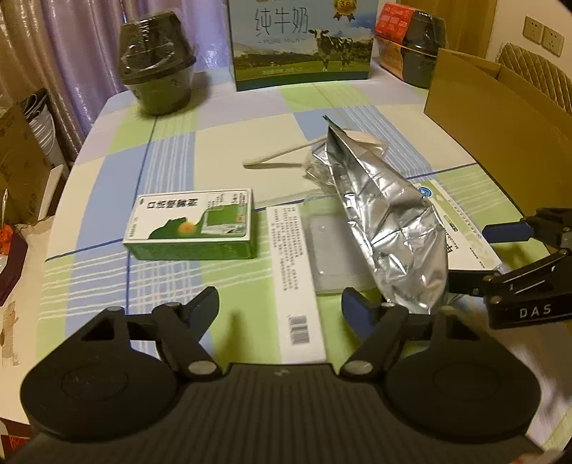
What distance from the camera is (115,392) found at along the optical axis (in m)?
0.044

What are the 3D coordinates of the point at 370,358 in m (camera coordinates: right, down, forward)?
(0.024, 0.036, 0.064)

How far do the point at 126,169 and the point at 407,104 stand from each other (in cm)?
46.9

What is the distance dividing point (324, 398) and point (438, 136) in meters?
0.420

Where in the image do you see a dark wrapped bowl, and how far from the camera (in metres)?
(157, 68), 0.302 metres

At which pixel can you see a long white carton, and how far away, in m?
[293,271], 0.172 m

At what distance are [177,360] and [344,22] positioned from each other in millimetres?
517

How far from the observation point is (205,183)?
0.283m

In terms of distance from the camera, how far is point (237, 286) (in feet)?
0.687

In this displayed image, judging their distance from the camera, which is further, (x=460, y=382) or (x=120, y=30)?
(x=120, y=30)

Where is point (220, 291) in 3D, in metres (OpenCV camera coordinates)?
(-0.049, 0.051, 0.207)

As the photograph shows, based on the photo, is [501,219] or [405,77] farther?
[405,77]

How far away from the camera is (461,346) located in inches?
2.32

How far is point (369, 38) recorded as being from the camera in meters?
0.394

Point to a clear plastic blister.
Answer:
(331, 250)

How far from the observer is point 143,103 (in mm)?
359

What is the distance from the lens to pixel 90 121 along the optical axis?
3.587ft

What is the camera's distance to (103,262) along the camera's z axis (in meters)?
0.220

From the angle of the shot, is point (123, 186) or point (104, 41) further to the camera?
point (104, 41)

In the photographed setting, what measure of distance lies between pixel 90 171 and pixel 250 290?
0.297m
